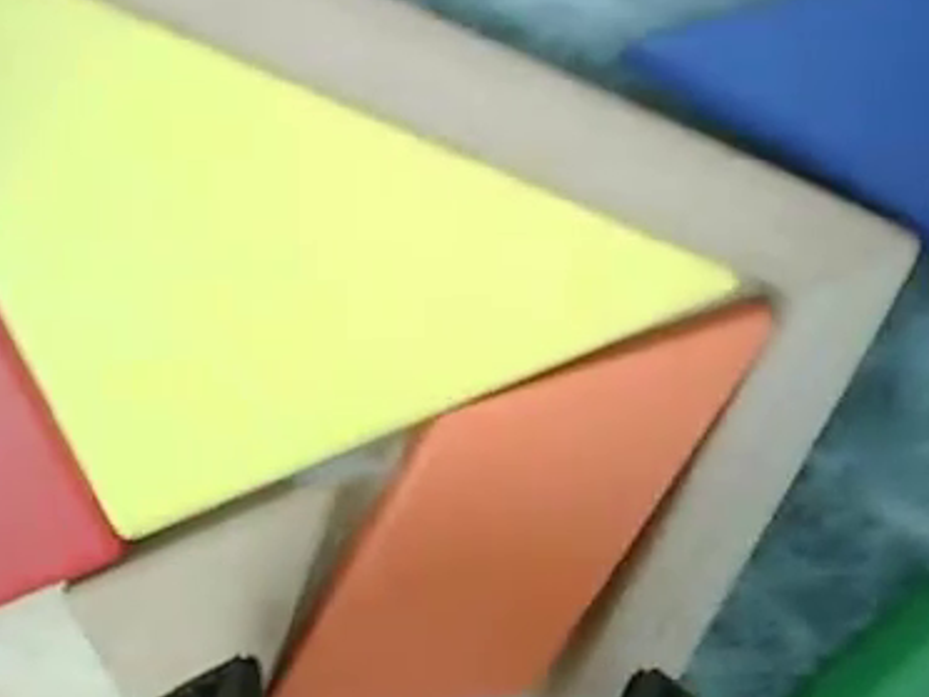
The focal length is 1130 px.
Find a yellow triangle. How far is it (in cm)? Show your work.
Location: (245, 281)
Opposite edges: (98, 496), (277, 79)
Span in pixels = √((277 − 98)² + (496 − 79)²) = 454 px
Actual span ≈ 4.8 cm
Depth = focal length × actual span ÷ span in pixels = 1130 × 4.8 ÷ 454 = 11.9 cm
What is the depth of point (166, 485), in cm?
12.6
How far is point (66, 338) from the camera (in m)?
0.12
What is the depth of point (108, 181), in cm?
11.5
